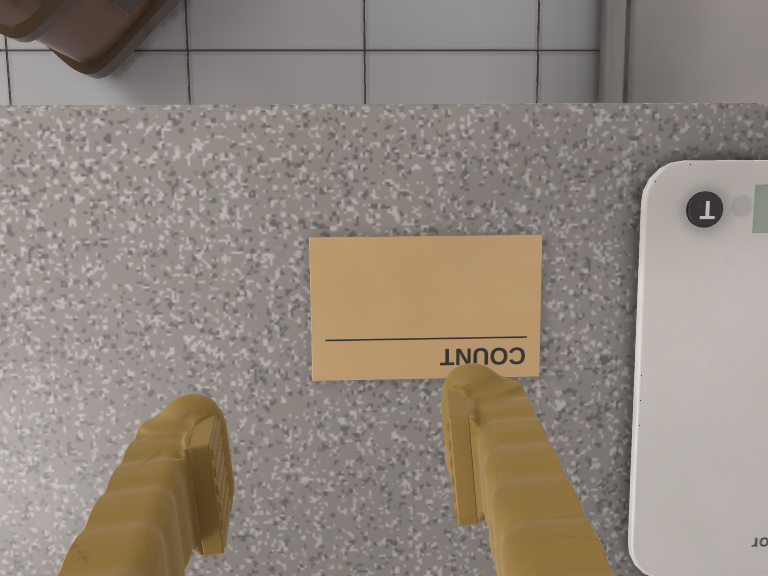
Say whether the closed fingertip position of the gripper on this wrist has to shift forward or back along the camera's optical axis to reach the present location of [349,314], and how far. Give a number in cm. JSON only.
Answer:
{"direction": "forward", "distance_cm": 12.9}

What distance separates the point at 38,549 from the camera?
36.8 cm

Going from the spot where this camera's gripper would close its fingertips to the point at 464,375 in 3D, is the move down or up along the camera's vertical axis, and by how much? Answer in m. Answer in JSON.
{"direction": "up", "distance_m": 0.023}

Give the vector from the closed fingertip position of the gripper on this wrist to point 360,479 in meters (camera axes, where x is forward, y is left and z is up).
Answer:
(0.143, -0.003, -0.052)

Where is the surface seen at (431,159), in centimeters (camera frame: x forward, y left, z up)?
(35.0, -2.4, 6.5)

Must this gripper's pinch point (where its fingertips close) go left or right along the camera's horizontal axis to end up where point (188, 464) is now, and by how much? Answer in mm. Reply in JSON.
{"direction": "left", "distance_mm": 38}

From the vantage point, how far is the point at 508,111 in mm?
349

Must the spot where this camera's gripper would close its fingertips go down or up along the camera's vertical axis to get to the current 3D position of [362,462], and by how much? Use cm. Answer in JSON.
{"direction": "down", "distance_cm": 4.2}

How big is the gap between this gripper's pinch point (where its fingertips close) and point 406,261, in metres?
0.145

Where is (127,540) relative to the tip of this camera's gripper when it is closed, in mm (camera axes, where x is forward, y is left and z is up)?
(-87, 37, 0)

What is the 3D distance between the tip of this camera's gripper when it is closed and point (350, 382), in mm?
136

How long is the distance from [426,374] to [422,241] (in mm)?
70

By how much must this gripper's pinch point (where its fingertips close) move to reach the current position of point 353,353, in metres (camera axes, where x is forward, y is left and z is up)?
(0.132, 0.001, 0.017)

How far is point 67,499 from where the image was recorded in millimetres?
365

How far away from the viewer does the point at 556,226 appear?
35.7 cm

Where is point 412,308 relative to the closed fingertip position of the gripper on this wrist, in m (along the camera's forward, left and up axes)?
(0.130, -0.030, 0.040)

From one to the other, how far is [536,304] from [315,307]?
0.378 ft

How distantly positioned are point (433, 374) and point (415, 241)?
0.232 ft

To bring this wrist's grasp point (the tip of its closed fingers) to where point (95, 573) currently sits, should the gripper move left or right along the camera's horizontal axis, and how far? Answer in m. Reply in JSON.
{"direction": "left", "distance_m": 0.039}

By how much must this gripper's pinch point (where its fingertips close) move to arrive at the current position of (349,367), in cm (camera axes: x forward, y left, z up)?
(13.3, 0.3, 1.0)
